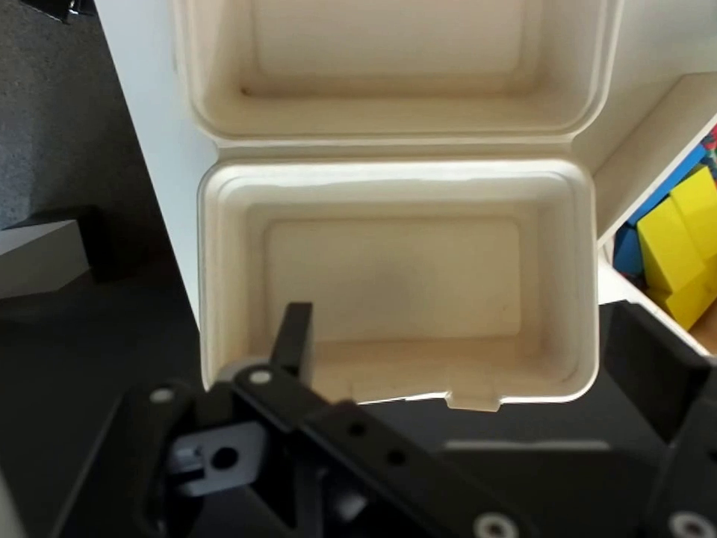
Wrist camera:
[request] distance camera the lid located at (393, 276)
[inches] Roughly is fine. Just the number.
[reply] 14
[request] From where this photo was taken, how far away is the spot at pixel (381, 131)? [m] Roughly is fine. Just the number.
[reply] 0.30
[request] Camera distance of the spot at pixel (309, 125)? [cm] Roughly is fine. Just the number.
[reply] 31
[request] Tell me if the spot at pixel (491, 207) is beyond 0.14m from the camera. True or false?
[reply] True
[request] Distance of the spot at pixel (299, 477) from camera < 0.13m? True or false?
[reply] True
